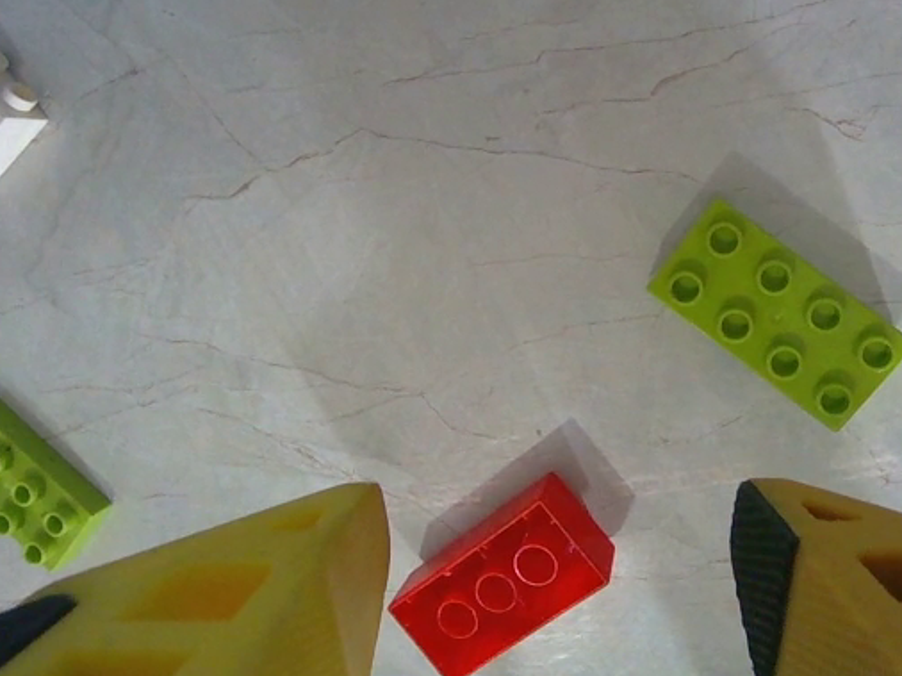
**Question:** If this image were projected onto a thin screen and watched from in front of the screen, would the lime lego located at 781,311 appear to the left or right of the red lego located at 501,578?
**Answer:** Right

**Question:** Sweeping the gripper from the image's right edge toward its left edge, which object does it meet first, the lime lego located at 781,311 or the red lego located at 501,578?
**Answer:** The lime lego

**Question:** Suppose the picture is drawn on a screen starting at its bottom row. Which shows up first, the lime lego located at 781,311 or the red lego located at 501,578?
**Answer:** The red lego

